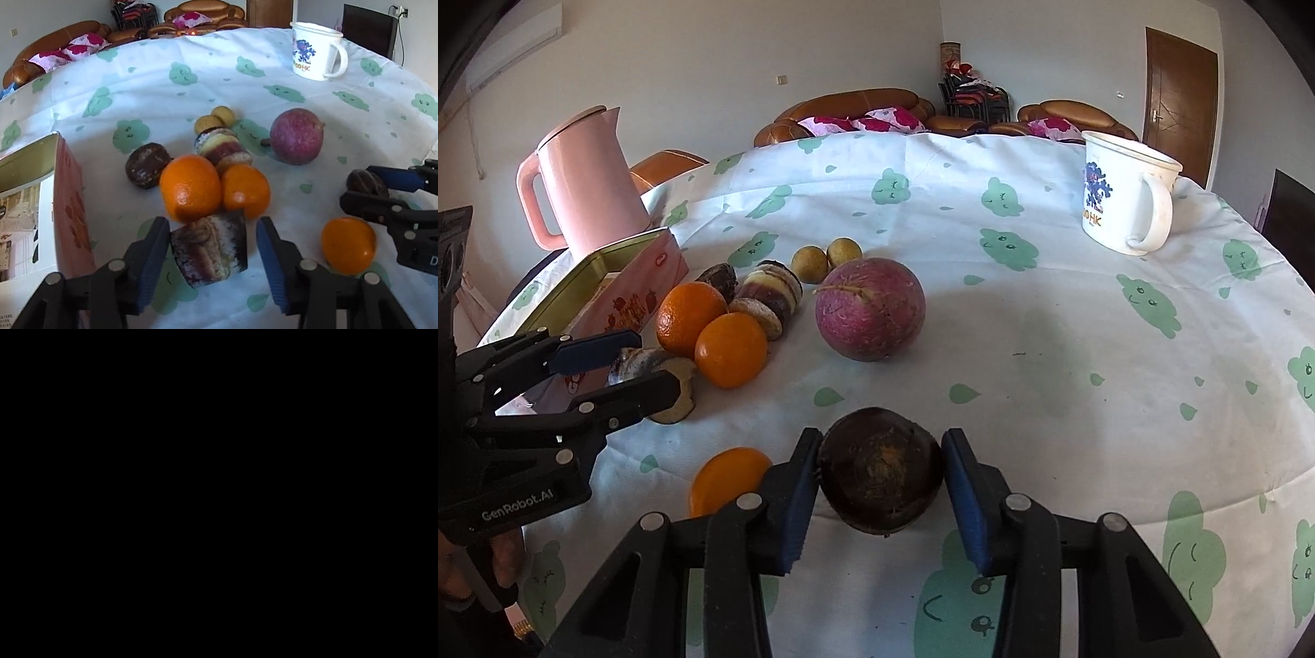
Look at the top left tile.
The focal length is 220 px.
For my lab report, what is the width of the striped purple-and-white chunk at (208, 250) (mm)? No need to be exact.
37mm
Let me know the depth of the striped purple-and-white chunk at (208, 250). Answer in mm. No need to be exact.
102mm
